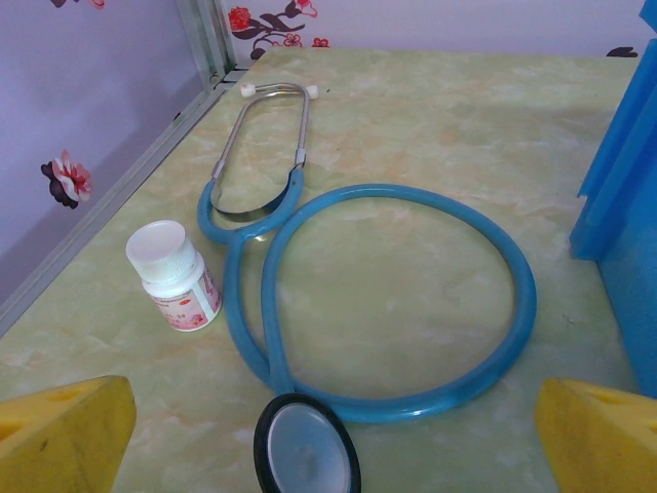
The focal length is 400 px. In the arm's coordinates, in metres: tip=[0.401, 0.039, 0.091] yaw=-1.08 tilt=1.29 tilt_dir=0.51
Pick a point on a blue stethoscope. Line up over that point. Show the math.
Blue stethoscope: pixel (304, 452)
Spot straight below the gripper: (346, 465)
Gap right in the picture ~ -0.014 m
Gap up in the picture ~ 0.001 m
Picture right, in the arm's axes = (cos(yaw), sin(yaw)) = (cos(-1.08), sin(-1.08)) = (0.471, -0.882)
Picture up, in the arm's axes = (-sin(yaw), cos(yaw)) = (0.882, 0.471)
Move = gap right * picture right + gap up * picture up = -0.014 * (0.471, -0.882) + 0.001 * (0.882, 0.471) = (-0.006, 0.013) m
Target = tip + move = (0.401, 0.039) + (-0.006, 0.013) = (0.395, 0.052) m
Length of the move = sqrt((-0.006)**2 + 0.013**2) = 0.014 m
Lined up before moving (within 0.02 m)? 0.014 < 0.02, so yes
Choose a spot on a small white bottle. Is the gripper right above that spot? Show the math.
Small white bottle: pixel (160, 252)
Spot straight below the gripper: (346, 465)
Gap right in the picture ~ -0.074 m
Gap up in the picture ~ 0.068 m
Picture right, in the arm's axes = (cos(yaw), sin(yaw)) = (cos(-1.08), sin(-1.08)) = (0.471, -0.882)
Picture up, in the arm's axes = (-sin(yaw), cos(yaw)) = (0.882, 0.471)
Move = gap right * picture right + gap up * picture up = -0.074 * (0.471, -0.882) + 0.068 * (0.882, 0.471) = (0.025, 0.097) m
Target = tip + move = (0.401, 0.039) + (0.025, 0.097) = (0.426, 0.136) m
Length of the move = sqrt(0.025**2 + 0.097**2) = 0.100 m
Lined up (within 0.02 m)? 0.100 >= 0.02, so no
